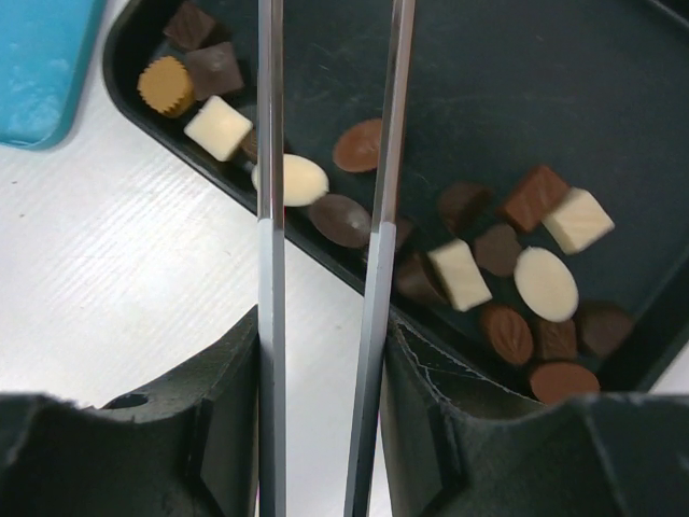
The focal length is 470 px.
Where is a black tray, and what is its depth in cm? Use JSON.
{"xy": [587, 86], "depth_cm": 25.7}
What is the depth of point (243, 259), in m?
0.270
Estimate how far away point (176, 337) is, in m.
0.272
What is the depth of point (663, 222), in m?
0.256
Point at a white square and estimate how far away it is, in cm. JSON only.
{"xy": [220, 126], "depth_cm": 25.2}
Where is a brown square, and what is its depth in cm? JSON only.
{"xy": [210, 61], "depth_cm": 25.1}
